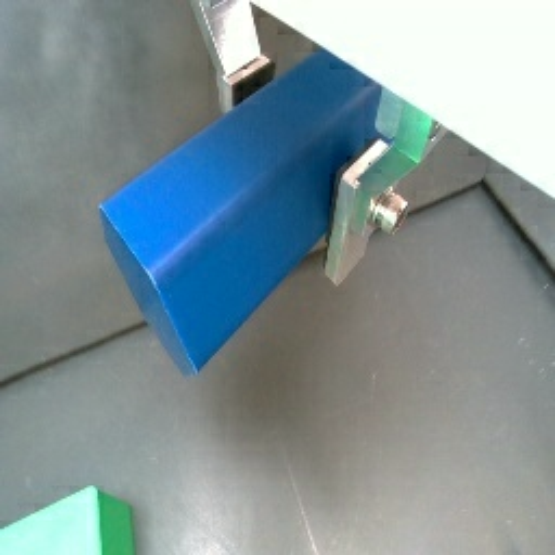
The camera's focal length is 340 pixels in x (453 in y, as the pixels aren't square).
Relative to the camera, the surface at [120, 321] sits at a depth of 9.8 inches.
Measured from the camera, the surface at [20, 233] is 8.7 inches away.
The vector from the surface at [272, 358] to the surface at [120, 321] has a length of 4.5 inches.
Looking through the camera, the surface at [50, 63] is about 8.2 inches away.
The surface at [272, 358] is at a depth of 9.8 inches.
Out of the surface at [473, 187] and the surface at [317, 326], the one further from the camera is the surface at [473, 187].
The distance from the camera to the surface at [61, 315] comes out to 9.3 inches.
